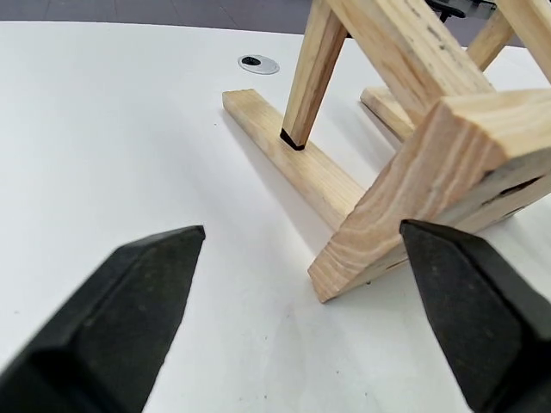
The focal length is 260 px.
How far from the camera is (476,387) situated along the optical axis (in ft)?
0.20

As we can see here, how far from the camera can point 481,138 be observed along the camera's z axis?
82mm

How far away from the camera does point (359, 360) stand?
0.17 metres

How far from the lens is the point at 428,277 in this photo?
81mm

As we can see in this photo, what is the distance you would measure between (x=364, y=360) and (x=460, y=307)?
131 mm

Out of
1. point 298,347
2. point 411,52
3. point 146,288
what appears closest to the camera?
point 146,288

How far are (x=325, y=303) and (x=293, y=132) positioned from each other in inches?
6.38

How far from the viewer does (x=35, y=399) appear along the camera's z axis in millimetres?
42

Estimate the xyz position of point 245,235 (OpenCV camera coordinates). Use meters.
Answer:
(-0.034, 0.013, 0.221)

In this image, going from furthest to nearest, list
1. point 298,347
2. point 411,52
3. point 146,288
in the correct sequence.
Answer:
1. point 298,347
2. point 411,52
3. point 146,288

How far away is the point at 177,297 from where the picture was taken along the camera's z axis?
8.1cm

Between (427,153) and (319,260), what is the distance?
10.5cm

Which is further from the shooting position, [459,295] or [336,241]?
[336,241]

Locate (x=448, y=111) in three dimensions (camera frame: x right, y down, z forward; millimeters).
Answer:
(55, -37, 88)

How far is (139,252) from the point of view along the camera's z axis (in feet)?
0.21

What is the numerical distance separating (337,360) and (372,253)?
0.08 m

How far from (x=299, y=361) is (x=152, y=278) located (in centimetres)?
13.2

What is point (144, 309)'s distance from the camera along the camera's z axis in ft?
0.21

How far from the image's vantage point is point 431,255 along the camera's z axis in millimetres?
78

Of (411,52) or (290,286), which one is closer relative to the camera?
(411,52)

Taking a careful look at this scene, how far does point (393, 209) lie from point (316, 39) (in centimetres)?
15.8

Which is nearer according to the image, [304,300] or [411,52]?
[411,52]

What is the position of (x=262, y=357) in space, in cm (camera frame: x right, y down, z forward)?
(-1.5, 8.7, 16.5)
